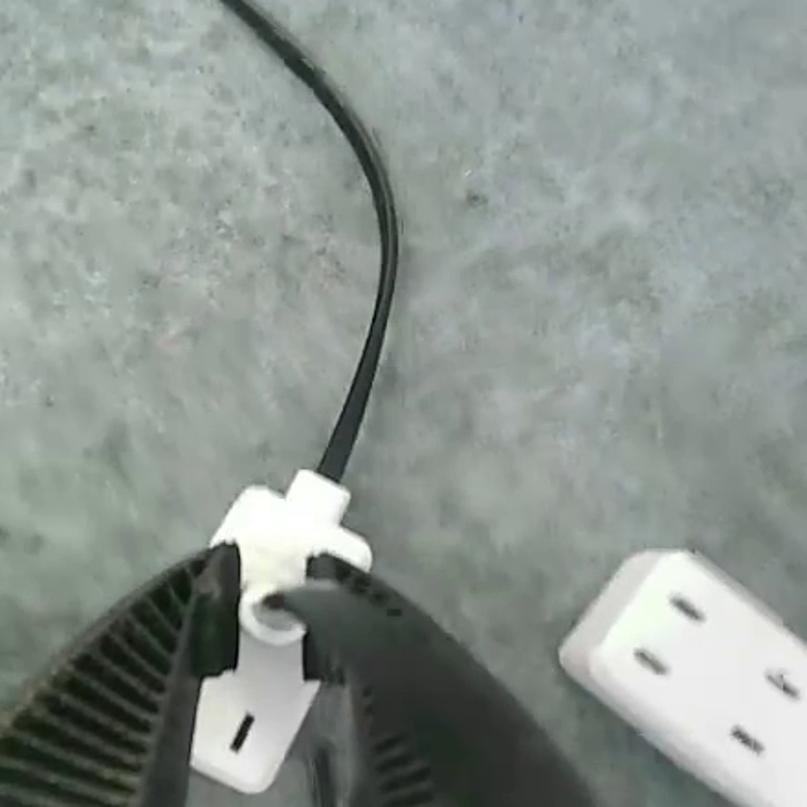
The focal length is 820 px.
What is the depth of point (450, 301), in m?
0.180
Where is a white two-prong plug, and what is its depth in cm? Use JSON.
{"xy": [279, 543], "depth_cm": 13.9}
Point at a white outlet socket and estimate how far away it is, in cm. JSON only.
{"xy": [727, 688], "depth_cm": 14.8}
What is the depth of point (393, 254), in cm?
18.0
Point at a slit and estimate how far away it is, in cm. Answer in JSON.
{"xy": [237, 736], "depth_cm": 13.6}
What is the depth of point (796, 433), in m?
0.180
